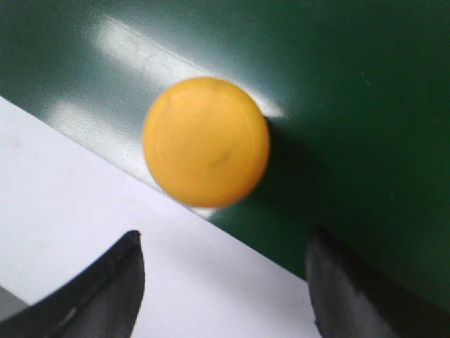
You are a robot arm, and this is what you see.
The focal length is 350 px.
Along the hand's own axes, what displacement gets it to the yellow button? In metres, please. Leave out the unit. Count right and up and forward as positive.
[-0.007, 0.042, -0.008]

